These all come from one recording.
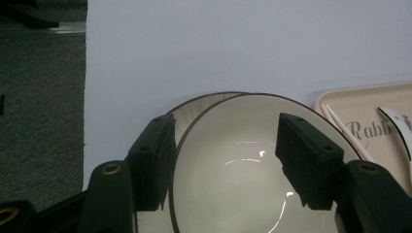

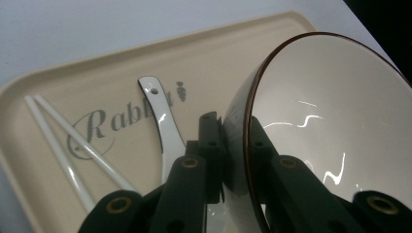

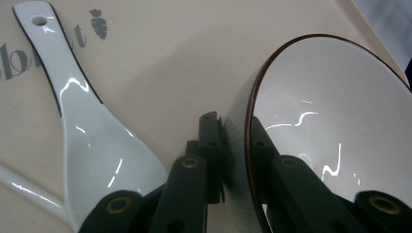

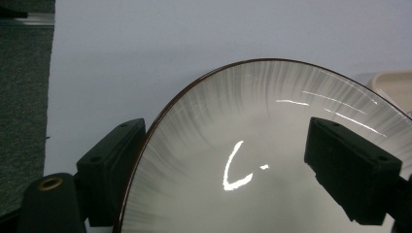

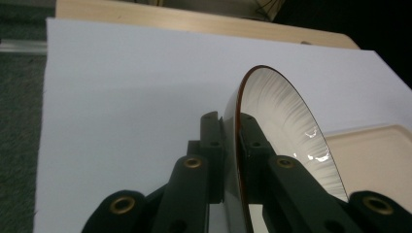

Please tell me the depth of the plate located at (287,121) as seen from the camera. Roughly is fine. 0.20 metres from the camera.
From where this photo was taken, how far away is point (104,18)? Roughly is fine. Maybe 0.35 metres.
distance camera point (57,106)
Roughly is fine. I'd say 0.23 metres.
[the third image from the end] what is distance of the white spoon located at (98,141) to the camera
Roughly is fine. Depth: 0.11 metres.
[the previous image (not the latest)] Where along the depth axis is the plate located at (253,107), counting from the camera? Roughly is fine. I'd say 0.13 metres.
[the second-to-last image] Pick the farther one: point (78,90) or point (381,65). Point (381,65).
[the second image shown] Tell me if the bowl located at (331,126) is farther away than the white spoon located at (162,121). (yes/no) no
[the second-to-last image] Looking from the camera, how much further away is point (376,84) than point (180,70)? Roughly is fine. About 0.03 metres.
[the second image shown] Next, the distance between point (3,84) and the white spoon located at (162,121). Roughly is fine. About 0.11 metres apart.
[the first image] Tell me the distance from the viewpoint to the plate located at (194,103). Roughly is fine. The depth is 0.18 metres.
